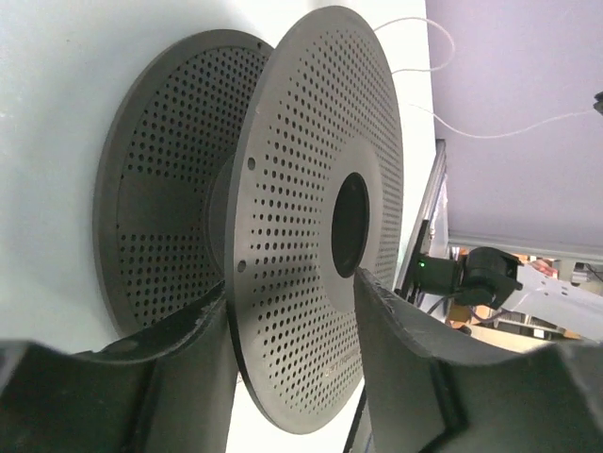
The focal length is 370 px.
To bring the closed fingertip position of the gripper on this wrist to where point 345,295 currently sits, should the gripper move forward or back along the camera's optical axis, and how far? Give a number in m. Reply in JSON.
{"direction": "forward", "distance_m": 0.030}

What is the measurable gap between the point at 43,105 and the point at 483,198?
0.907 metres

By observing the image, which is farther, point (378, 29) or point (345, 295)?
point (378, 29)

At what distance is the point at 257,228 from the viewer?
4.33 inches

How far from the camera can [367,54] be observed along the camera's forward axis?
0.557 ft

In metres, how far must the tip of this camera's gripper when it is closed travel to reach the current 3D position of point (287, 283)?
0.022

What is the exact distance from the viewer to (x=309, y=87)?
0.129 m

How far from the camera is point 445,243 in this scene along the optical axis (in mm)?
936

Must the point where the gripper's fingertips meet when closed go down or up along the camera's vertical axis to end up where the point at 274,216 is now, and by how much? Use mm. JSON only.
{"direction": "up", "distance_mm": 20}

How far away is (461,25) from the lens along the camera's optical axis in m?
0.611

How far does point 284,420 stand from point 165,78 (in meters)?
0.143

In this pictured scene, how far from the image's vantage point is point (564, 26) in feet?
1.854

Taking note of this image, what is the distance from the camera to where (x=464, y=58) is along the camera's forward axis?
0.647m

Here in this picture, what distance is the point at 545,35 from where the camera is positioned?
581 mm

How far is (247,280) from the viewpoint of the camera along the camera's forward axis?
0.354 ft

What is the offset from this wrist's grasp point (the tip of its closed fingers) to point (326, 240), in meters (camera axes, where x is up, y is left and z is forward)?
(0.010, -0.011, 0.003)

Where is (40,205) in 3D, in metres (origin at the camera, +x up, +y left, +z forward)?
(0.005, 0.082, 0.113)

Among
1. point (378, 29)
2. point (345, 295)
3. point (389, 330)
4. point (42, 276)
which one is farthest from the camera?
point (378, 29)

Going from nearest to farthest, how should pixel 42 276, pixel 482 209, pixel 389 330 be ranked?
pixel 389 330 < pixel 42 276 < pixel 482 209

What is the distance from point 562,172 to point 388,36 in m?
0.555

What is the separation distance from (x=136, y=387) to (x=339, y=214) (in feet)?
0.453

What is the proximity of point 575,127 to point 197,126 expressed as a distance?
749 mm

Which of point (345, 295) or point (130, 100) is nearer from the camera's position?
point (130, 100)

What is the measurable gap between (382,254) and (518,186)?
72.3 cm

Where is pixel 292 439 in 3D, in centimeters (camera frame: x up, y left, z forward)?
(-17.2, 0.9, 28.5)

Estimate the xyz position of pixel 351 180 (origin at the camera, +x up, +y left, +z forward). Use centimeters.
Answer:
(2.0, -2.3, 17.8)
